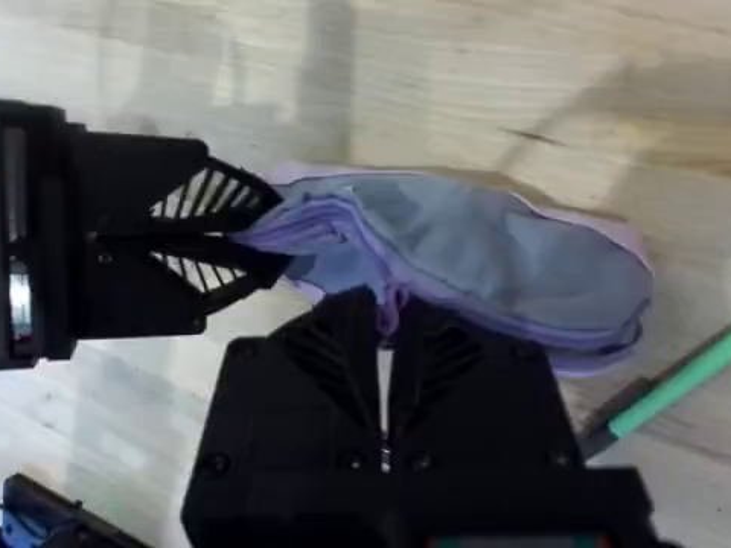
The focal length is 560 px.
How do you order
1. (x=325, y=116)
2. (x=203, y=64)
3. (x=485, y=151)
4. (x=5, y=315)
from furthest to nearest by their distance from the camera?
(x=203, y=64) > (x=325, y=116) > (x=485, y=151) > (x=5, y=315)

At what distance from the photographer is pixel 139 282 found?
0.774 ft

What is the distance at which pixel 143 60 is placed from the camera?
371mm

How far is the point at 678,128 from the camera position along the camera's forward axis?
0.257m

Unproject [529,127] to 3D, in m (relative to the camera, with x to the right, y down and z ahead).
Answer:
(0.084, -0.076, 0.284)

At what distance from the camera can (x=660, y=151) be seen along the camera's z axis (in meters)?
0.262

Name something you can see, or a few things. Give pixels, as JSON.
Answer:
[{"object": "zipper", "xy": [392, 311]}]

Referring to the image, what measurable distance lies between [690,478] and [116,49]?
0.435 metres

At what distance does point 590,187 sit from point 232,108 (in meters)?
0.219

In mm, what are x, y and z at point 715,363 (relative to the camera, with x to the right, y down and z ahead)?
(168, 43, 264)

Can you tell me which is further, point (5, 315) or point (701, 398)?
point (701, 398)

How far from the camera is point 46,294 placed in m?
0.217

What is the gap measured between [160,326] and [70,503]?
1.128 ft

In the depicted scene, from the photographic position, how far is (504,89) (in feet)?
0.935

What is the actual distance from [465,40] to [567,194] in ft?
0.316

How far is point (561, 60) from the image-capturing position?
0.272 meters

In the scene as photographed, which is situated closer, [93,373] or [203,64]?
[203,64]

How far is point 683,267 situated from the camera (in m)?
0.268
